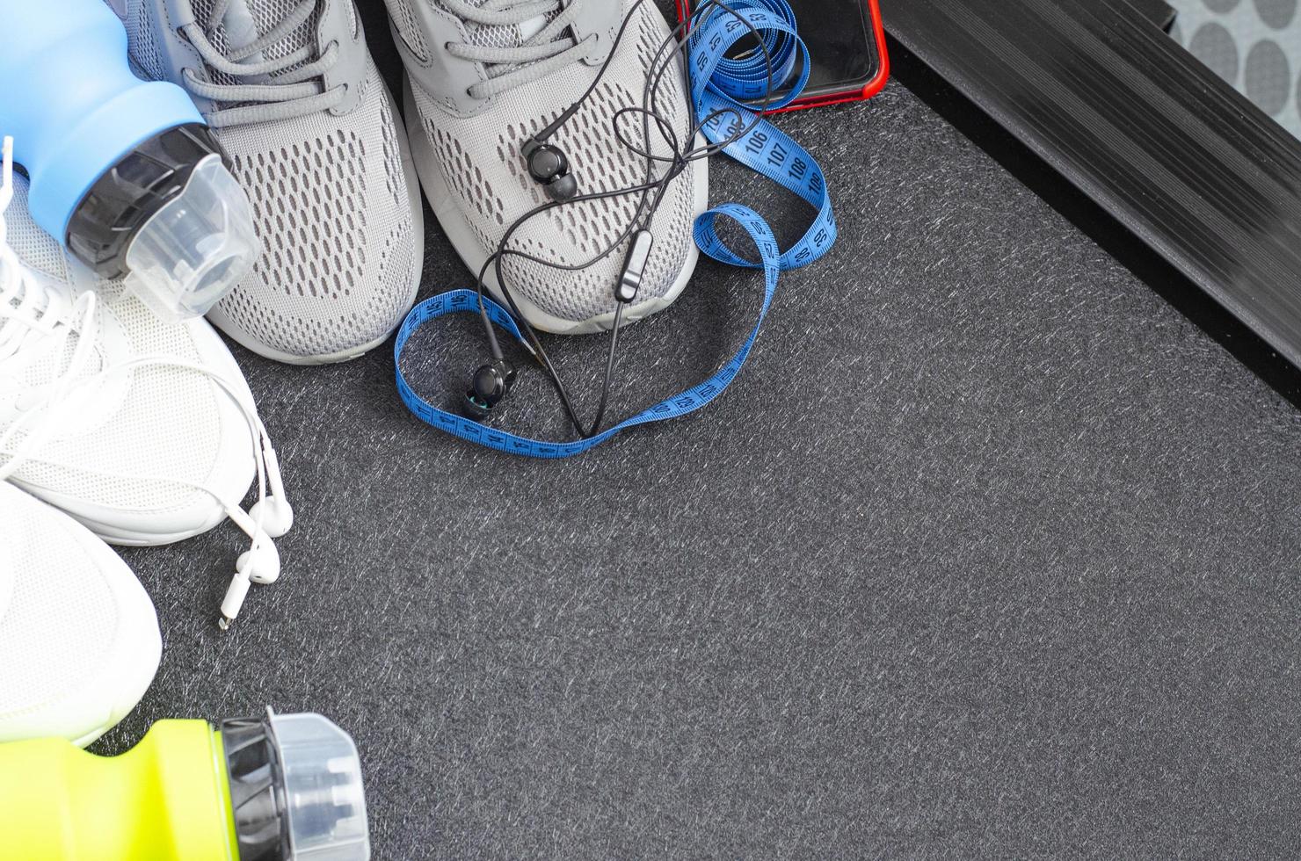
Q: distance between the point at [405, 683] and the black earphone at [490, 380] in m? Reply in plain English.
Roughly 0.123 meters in a straight line.
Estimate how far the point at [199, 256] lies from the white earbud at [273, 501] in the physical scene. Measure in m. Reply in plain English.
It's about 0.105 meters.
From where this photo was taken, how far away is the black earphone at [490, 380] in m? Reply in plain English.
0.644 meters.
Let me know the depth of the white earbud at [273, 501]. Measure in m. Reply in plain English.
The depth is 0.639 meters.
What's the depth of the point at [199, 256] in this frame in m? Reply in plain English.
It's roughly 0.587 meters from the lens.
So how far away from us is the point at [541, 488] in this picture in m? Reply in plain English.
It's roughly 0.661 meters from the lens.
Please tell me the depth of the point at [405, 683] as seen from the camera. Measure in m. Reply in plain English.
Looks like 0.644 meters.
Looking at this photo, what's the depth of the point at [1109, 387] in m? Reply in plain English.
0.695 meters from the camera.
